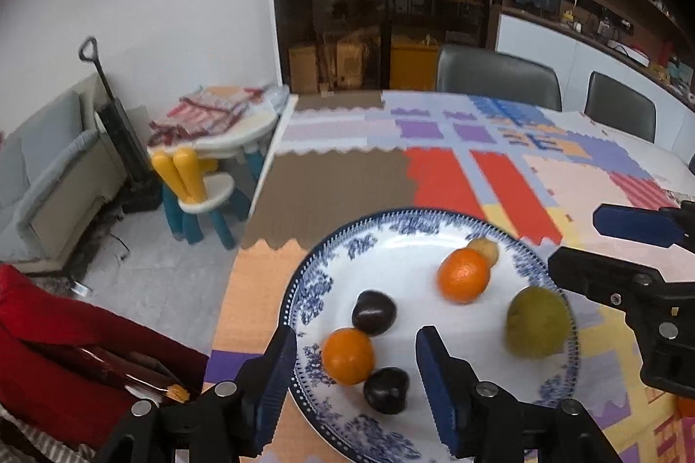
**I'd like to know the width of the orange at (347, 353). Measure in centimeters. No need to be exact. Say it as you would aloud.**
three centimetres

**In three-dimensional space, how far apart are the blue-and-white plate at (396, 252) and the green fruit at (539, 318)? Measure in centimeters. No need to be exact. Say it as you would aloud.**
thirteen centimetres

**For this photo, is the blue-and-white plate at (396, 252) or the green fruit at (539, 318) closer to the camera?**
the green fruit

